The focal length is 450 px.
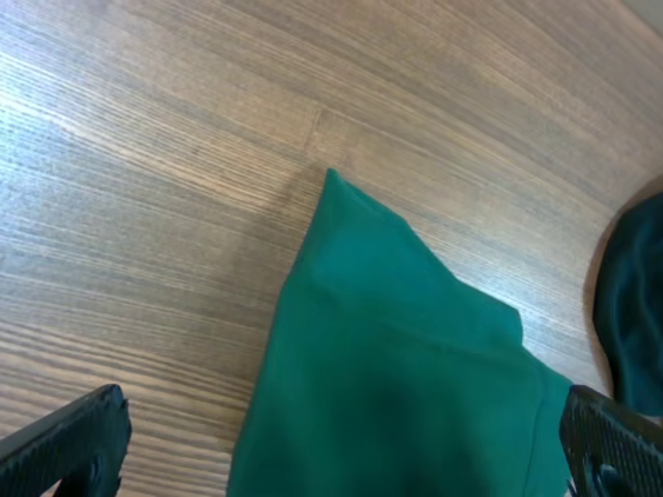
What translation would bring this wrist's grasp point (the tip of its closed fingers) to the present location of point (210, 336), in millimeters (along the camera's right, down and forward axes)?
(-90, 30, 235)

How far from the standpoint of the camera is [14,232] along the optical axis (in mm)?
287

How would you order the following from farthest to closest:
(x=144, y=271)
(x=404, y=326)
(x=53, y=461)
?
(x=404, y=326), (x=144, y=271), (x=53, y=461)

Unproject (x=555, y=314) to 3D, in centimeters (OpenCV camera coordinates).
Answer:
(23.4, 6.8, 45.6)

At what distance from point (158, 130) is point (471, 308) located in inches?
11.65

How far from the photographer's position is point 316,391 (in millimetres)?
344

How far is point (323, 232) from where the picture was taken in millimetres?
356

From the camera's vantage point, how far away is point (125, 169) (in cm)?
31.0

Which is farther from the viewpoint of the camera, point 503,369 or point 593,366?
point 593,366

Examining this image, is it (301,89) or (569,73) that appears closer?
(301,89)

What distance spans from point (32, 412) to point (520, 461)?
381mm

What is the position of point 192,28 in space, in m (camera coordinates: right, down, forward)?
(-0.100, -0.160, 0.327)

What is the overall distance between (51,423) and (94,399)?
0.01m

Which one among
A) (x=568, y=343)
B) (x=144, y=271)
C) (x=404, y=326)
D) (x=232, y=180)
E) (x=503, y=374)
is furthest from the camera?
(x=568, y=343)

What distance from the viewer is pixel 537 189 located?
447 millimetres

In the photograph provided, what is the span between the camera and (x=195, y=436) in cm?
32.6

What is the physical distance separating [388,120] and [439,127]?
0.05 m

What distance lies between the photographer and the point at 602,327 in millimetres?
468

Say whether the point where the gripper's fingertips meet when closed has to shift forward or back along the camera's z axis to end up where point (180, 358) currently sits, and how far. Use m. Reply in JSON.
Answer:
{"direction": "forward", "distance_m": 0.227}

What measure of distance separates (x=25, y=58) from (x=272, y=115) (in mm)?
161

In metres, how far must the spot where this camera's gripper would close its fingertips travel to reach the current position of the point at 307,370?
0.26

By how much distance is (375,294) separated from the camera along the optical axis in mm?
366

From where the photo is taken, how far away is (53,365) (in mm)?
294

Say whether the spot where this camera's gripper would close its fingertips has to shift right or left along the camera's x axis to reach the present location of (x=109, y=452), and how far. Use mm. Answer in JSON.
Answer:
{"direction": "left", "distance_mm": 47}

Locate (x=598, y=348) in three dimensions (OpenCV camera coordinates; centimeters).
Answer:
(29.5, 11.0, 47.9)

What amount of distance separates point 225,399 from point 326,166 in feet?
0.64
